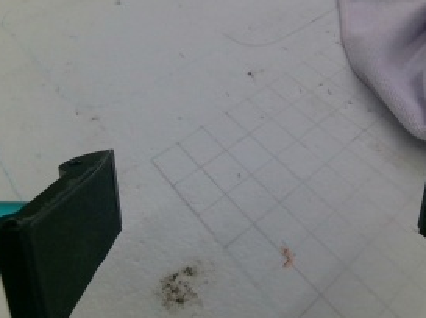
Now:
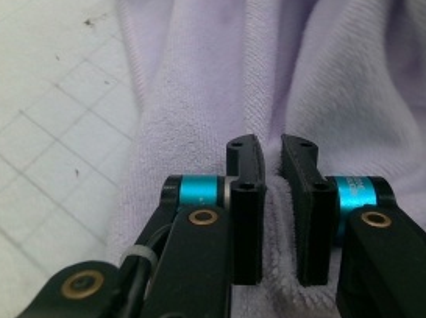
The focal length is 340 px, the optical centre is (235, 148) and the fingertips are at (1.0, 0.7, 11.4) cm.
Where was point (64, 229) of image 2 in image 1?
[229, 211]
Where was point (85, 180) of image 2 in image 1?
[244, 181]
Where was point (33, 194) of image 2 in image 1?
[208, 183]
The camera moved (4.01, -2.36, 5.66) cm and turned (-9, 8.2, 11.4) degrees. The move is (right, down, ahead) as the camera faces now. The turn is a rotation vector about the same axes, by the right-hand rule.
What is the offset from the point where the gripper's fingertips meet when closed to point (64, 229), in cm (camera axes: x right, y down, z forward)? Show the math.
Match in image 1: (229, 211)
Lens distortion: small
Without the rotation = (229, 211) rotated by (9, -8.2, -11.4) degrees = (188, 162)
Disparity in x = 188 - 64 = 124 px
Pixels from centre = 188 - 235 = -47 px
Depth = (focal length * move right - pixels from centre * move ahead) / disparity = (340 * 4.01 - (-47) * 5.66) / 124 = (1363.4 - (-266.02)) / 124 = 1629.42 / 124 = 13.1 cm
Right of the camera = (x - centre x) * depth / focal length = (64 - 235) * 13.1 / 340 = -6.6 cm
Down from the camera = (y - centre y) * depth / focal length = (229 - 148) * 13.1 / 340 = 3.1 cm
From the fingertips = (right, down, depth) - fingertips = (-6.6, 3.1, 13.1) - (1.0, 0.7, 11.4) = (-7.6, 2.4, 1.7) cm
Is that point where the fingertips would close? no
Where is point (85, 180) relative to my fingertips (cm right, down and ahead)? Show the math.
Match in image 1: (244, 181)
Lens distortion: small
Without the rotation = (244, 181) rotated by (9, -8.2, -11.4) degrees = (196, 130)
Disparity in x = 196 - 85 = 111 px
Pixels from centre = 196 - 235 = -39 px
Depth = (focal length * move right - pixels from centre * move ahead) / disparity = (340 * 4.01 - (-39) * 5.66) / 111 = (1363.4 - (-220.74)) / 111 = 1584.14 / 111 = 14.3 cm
Right of the camera = (x - centre x) * depth / focal length = (85 - 235) * 14.3 / 340 = -6.3 cm
Down from the camera = (y - centre y) * depth / focal length = (180 - 148) * 14.3 / 340 = 1.3 cm
From the fingertips = (right, down, depth) - fingertips = (-6.3, 1.3, 14.3) - (1.0, 0.7, 11.4) = (-7.3, 0.6, 2.9) cm
Is that point where the fingertips would close? no
